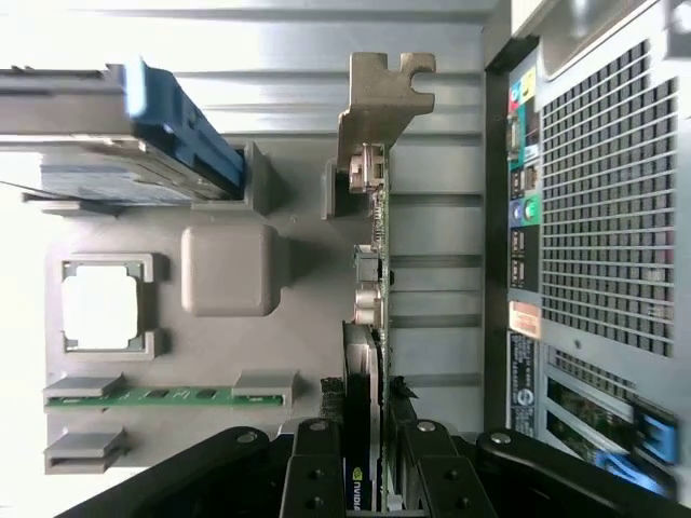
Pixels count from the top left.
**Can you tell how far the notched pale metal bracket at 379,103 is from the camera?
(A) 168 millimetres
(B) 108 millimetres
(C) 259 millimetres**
B

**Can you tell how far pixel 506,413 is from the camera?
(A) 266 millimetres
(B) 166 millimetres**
A

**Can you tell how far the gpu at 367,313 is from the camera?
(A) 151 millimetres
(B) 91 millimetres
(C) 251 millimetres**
A

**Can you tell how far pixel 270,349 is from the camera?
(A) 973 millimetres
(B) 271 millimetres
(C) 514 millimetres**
B

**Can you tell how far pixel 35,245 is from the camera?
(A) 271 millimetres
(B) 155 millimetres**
A

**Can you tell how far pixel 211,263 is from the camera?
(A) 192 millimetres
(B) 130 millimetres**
B

